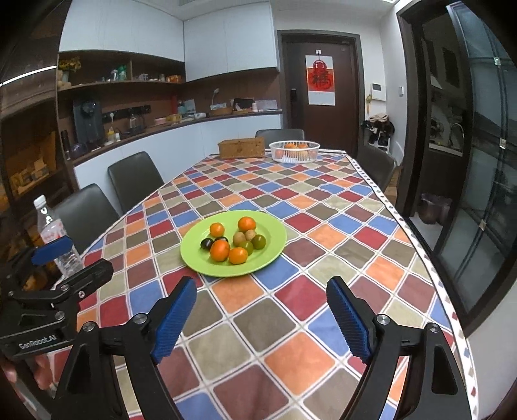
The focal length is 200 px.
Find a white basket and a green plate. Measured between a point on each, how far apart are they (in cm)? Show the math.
White basket: pixel (294, 151), depth ≈ 86.5 cm
Green plate: pixel (271, 233), depth ≈ 41.8 cm
Gap across the image ≈ 37.2 cm
Depth gap = 86.5 - 41.8 = 44.7 cm
Total distance = √(gap across the image² + depth gap²) = √(37.2² + 44.7²) = 58.2 cm
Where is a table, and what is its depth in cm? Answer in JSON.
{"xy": [323, 323], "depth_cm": 24.5}
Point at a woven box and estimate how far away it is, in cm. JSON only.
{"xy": [241, 147], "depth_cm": 103.6}
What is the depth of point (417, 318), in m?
0.21
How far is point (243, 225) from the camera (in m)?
0.41
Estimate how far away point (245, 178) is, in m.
0.77
